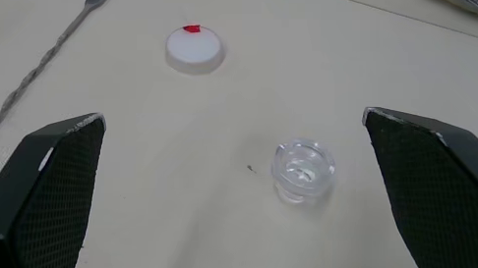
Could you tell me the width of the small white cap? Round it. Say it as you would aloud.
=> Four centimetres
